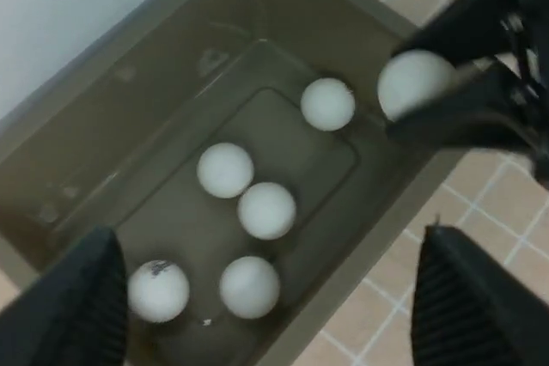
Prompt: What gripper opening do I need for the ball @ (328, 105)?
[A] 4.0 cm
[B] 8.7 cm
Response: A

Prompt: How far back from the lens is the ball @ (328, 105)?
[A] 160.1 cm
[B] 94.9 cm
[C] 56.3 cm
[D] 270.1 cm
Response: C

